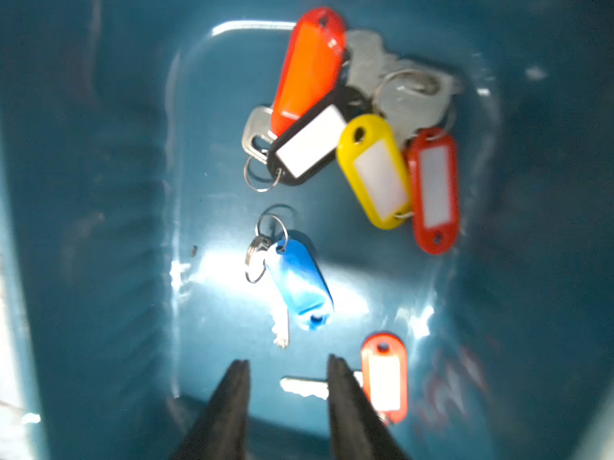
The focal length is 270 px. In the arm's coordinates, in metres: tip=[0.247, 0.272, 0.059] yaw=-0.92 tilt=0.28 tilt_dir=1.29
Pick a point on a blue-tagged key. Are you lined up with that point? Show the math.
Blue-tagged key: pixel (298, 284)
Spot straight below the gripper: (305, 309)
Gap right in the image ≈ -0.003 m
Gap up in the image ≈ 0.012 m
Image right, in the arm's axes = (cos(yaw), sin(yaw)) = (cos(-0.92), sin(-0.92)) = (0.606, -0.796)
Image up, in the arm's axes = (-sin(yaw), cos(yaw)) = (0.796, 0.606)
Move = gap right × image right + gap up × image up = -0.003 × (0.606, -0.796) + 0.012 × (0.796, 0.606) = (0.008, 0.010) m
Target = tip + move = (0.247, 0.272) + (0.008, 0.010) = (0.255, 0.282) m
Distance to move = √(0.008² + 0.010²) = 0.013 m
Lined up (within 0.02 m)? 0.013 < 0.02, so yes
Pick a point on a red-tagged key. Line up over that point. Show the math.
Red-tagged key: pixel (384, 377)
Spot straight below the gripper: (305, 309)
Gap right in the image ≈ 0.041 m
Gap up in the image ≈ -0.032 m
Image right, in the arm's axes = (cos(yaw), sin(yaw)) = (cos(-0.92), sin(-0.92)) = (0.606, -0.796)
Image up, in the arm's axes = (-sin(yaw), cos(yaw)) = (0.796, 0.606)
Move = gap right × image right + gap up × image up = 0.041 × (0.606, -0.796) + (-0.032) × (0.796, 0.606) = (-0.001, -0.052) m
Target = tip + move = (0.247, 0.272) + (-0.001, -0.052) = (0.246, 0.220) m
Distance to move = √((-0.001)² + (-0.052)²) = 0.052 m
Lined up already (within 0.02 m)? 0.052 ≥ 0.02, so no
